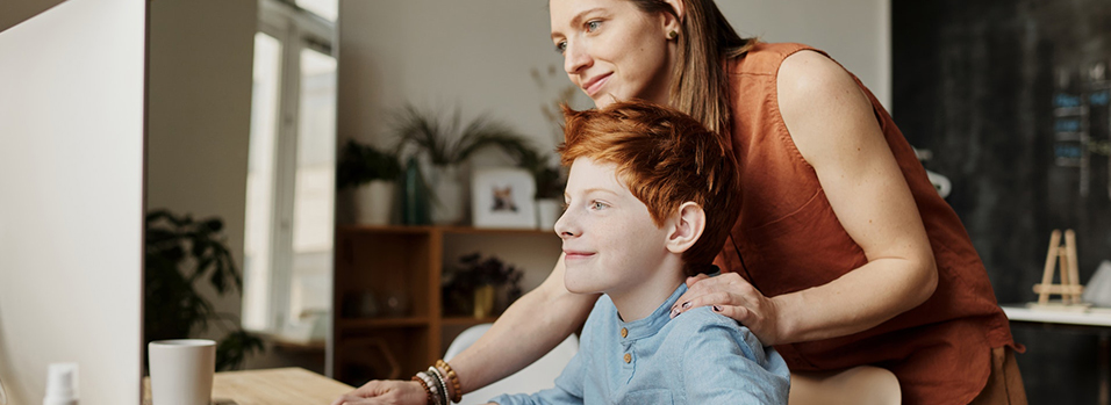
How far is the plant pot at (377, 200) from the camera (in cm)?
385.9
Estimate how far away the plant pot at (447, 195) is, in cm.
417.2
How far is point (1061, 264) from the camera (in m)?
3.732
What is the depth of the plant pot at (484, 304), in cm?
418.8
